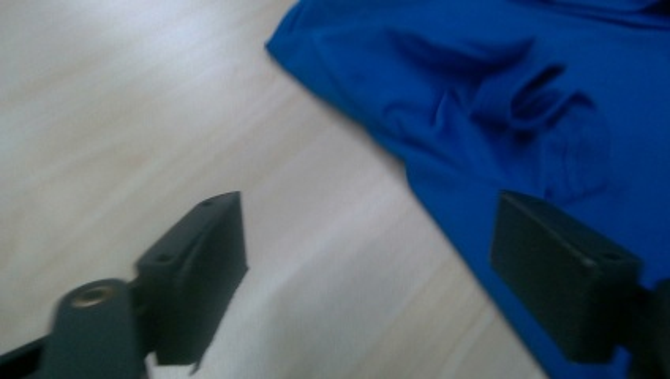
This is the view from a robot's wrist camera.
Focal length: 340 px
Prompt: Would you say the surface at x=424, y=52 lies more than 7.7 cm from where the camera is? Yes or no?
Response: Yes

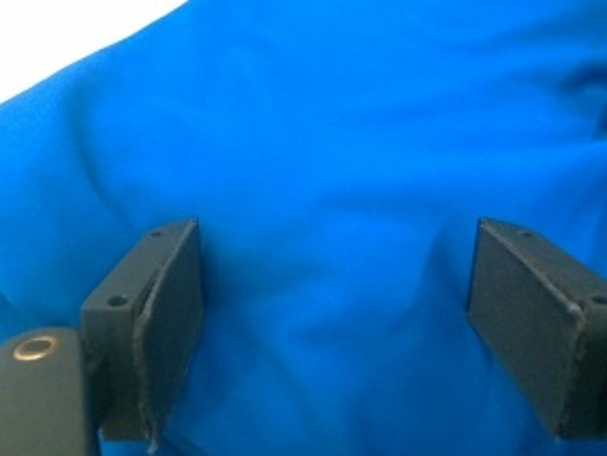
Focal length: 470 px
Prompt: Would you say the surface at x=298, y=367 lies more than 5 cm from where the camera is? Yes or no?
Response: Yes

